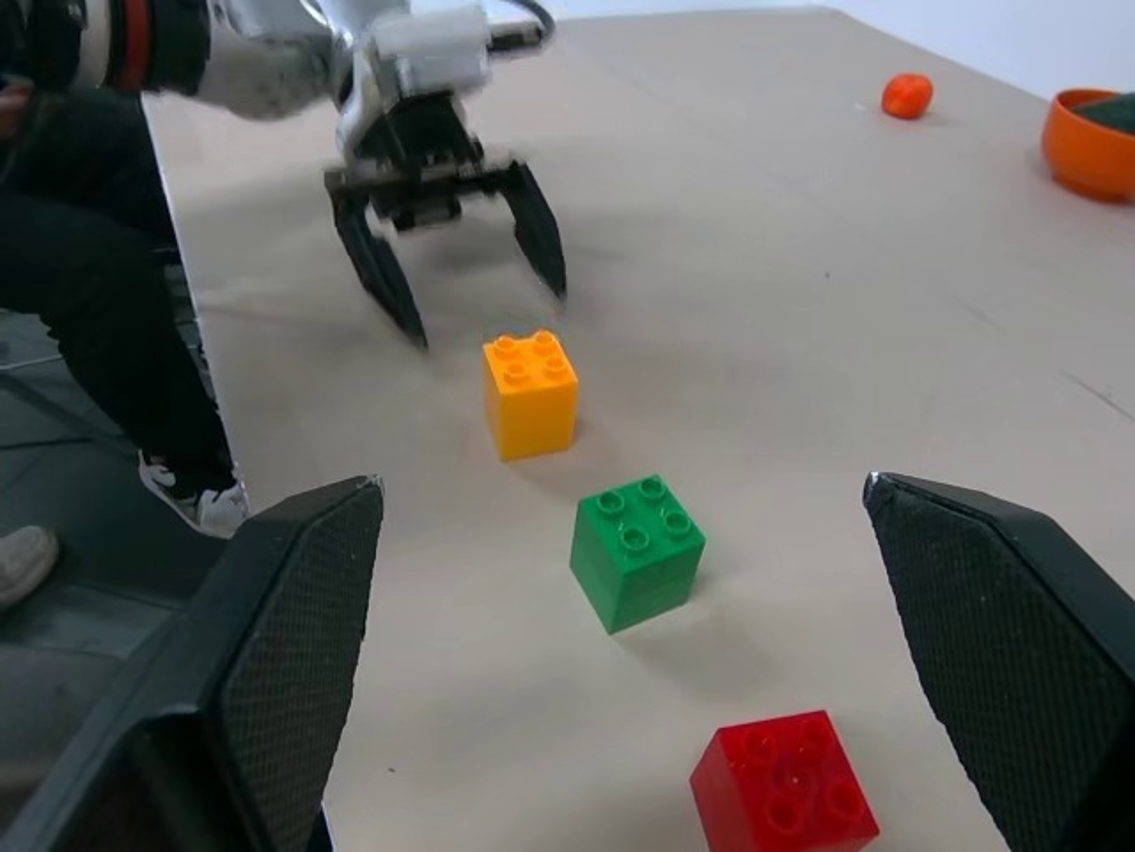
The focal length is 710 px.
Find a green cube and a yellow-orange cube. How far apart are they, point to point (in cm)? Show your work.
Green cube: at (635, 545), depth ≈ 21.2 cm
Yellow-orange cube: at (529, 377), depth ≈ 26.7 cm
Difference across the image ≈ 6.4 cm
Depth difference = 26.7 - 21.2 = 5.5 cm
Straight-line distance = sqrt(difference across the image^2 + depth difference^2) = sqrt(6.4^2 + 5.5^2) = 8.4 cm
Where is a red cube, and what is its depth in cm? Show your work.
Position in the image: (774, 785)
Edge pixels: (698, 805), (855, 777)
Span in pixels = sqrt((855 - 698)^2 + (805 - 777)^2) = 159 px
Physical span ≈ 4.1 cm
Distance = focal length * physical span / span in pixels = 710 * 4.1 / 159 = 18.3 cm
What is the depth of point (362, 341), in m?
0.33
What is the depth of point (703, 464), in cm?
28.3
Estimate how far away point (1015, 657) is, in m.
0.07
